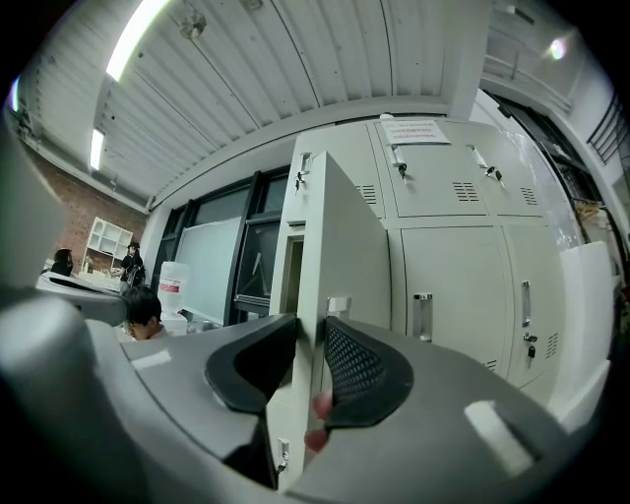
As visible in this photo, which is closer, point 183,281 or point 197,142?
point 183,281

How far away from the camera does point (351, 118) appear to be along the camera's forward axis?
43.34 inches

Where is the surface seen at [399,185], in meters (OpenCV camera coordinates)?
(0.220, -0.168, 0.345)

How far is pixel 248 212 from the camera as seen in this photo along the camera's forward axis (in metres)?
1.494

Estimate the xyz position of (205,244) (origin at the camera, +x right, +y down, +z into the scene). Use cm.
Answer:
(-151.6, -6.2, 177.0)

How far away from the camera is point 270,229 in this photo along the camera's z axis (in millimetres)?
1467

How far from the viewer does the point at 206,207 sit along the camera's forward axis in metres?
2.172

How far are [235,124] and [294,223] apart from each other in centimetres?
187.2

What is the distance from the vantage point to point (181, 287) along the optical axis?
3.363 ft

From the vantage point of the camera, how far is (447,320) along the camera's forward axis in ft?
0.755

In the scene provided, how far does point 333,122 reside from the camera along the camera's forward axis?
3.785 feet

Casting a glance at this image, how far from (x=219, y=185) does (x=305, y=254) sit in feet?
8.284

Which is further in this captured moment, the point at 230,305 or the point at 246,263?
the point at 246,263

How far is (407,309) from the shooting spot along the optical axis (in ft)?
0.876

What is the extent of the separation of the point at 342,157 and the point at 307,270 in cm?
44.0

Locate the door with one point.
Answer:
(346, 235)

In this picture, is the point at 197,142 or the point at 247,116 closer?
the point at 247,116

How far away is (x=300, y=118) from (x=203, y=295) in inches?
90.58
